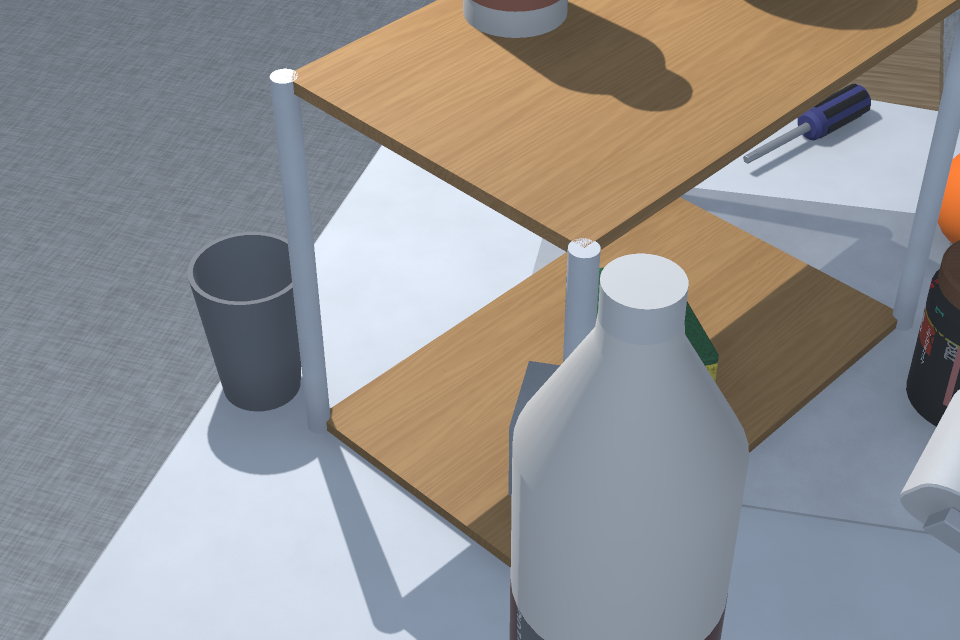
- From where this photo was taken, how far away is the cup at column 249, row 328? A rough figure will do.
- 0.86 meters
- What depth does the camera see the bottle at column 627, row 477 at? A rough figure will do.
- 0.53 meters
- What's the depth to the screwdriver at column 822, row 118? A rough figure will do.
- 1.12 meters
- Can you tell how far the point at column 560, row 269 is from the camera? A rough figure will do.
- 1.00 meters
- Could you check if the point at column 438, row 255 is closer to the camera than 2 meters? Reply YES or NO.
- YES
- What is the distance between the camera and the point at column 152, row 561? A rough figure will do.
- 0.83 meters
